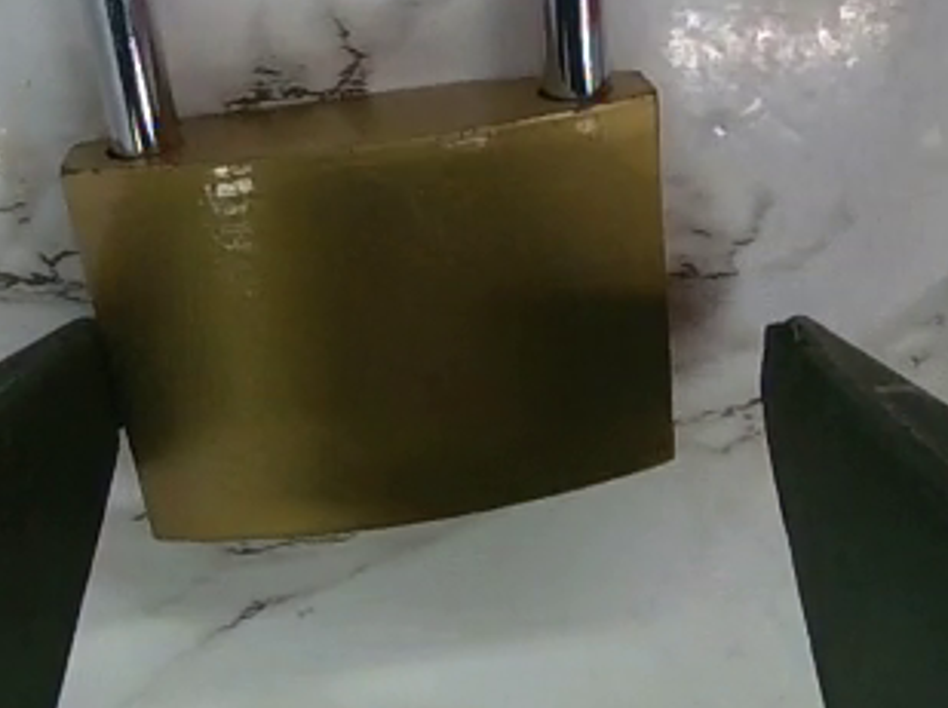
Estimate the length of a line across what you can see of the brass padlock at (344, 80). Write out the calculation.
Real size ≈ 5.5 cm
Edge pixels: (110, 120), (600, 38)
Size in the image = √((600 − 110)² + (120 − 38)²) = 497 px
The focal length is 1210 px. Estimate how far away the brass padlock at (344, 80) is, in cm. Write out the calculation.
Distance from the camera = focal length × real size / size in the image = 1210 × 5.5 / 497 = 13.4 cm
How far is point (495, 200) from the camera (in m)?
0.134
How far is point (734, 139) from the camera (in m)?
0.152
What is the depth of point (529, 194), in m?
0.134
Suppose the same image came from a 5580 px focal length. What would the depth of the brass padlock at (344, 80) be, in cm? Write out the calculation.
Distance from the camera = focal length × real size / size in the image = 5580 × 5.5 / 497 = 61.8 cm
